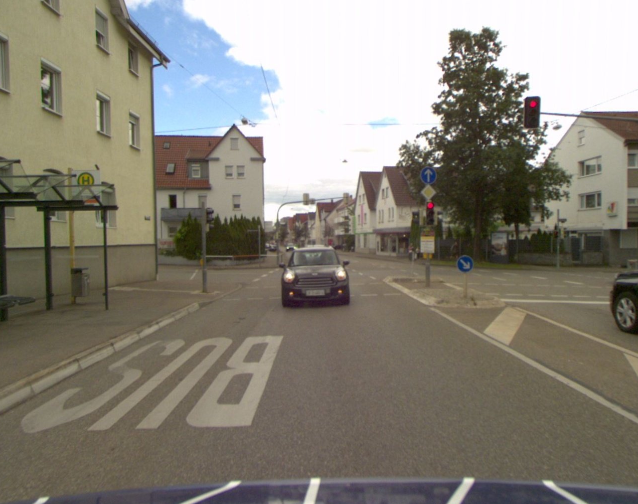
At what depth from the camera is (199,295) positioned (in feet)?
51.4

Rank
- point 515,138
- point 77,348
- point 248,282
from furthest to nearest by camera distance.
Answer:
point 515,138, point 248,282, point 77,348

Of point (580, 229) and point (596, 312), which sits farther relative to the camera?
point (580, 229)

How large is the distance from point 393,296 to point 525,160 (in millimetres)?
24873

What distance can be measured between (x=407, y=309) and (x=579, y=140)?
3741 cm

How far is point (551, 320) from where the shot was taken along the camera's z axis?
10120 millimetres

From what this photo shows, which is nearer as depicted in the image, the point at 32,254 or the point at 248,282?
the point at 32,254

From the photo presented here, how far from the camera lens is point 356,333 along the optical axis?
8795 mm

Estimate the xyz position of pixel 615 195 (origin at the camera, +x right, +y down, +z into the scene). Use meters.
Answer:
(23.48, -4.44, 36.03)

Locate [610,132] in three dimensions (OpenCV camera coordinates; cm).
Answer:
(2338, -955, 3652)

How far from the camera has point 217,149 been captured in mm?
42512

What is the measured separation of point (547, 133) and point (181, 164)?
3164 cm

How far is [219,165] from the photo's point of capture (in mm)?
42598

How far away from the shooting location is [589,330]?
8.94 meters

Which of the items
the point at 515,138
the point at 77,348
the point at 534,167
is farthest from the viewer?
the point at 515,138

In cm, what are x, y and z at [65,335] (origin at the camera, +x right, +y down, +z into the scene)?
(-460, 151, 821)

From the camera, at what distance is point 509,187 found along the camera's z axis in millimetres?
33402

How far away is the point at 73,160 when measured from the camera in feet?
45.2

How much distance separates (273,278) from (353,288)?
6850 millimetres

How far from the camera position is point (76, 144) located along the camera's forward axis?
45.8 feet

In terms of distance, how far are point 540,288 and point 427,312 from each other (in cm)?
988

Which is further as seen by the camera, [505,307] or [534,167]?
[534,167]

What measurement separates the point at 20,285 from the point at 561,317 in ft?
43.3
